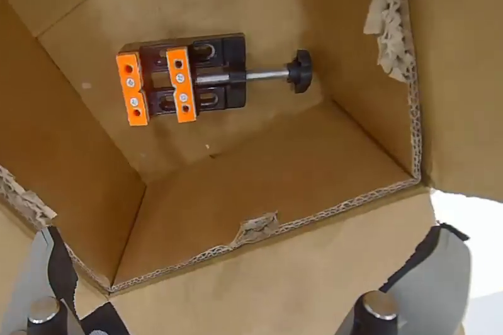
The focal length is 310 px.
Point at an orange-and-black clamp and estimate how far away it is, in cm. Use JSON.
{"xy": [191, 77], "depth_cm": 24.5}
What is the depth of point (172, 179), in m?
0.324
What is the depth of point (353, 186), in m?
0.189
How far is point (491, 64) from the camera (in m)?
0.107
